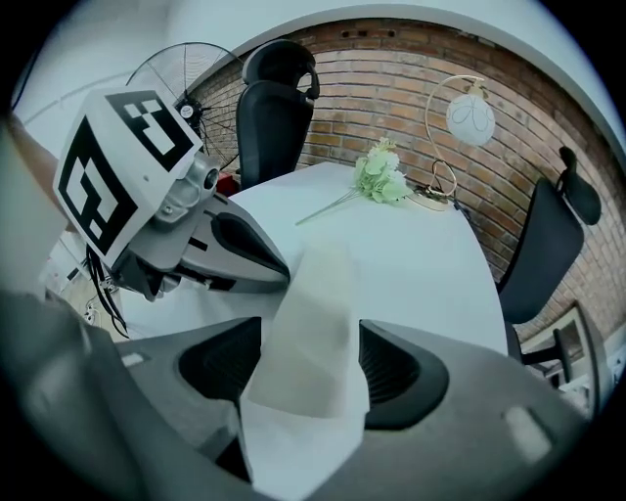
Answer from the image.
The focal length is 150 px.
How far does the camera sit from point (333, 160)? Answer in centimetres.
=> around 67.6 cm
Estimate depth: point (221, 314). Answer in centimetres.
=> around 13.6 cm
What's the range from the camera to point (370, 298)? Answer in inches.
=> around 6.2 in
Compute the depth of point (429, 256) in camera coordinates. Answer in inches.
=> around 8.3 in
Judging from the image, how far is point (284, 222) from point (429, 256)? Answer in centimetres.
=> around 26.1 cm
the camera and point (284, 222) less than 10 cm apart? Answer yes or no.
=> no
